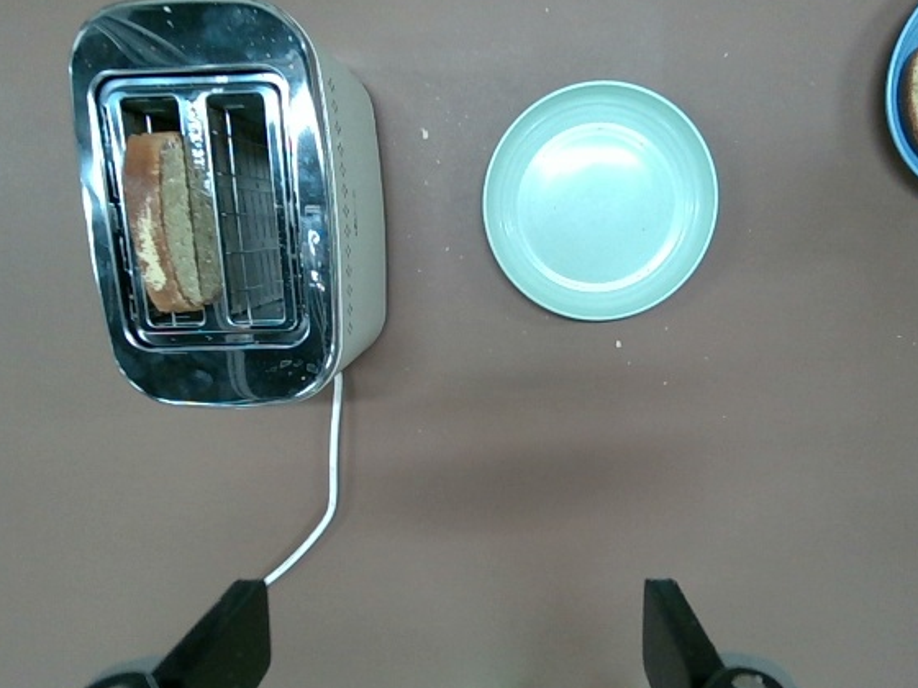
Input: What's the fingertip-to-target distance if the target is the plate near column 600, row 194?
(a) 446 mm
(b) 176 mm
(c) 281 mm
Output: (a)
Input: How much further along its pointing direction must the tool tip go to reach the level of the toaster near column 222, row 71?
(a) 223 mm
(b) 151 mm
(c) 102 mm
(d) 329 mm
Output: (a)
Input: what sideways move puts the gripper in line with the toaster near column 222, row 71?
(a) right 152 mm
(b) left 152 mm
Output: (b)
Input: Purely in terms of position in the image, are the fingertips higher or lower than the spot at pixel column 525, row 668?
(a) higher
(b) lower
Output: (a)
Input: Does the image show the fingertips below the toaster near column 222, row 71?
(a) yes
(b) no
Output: (a)
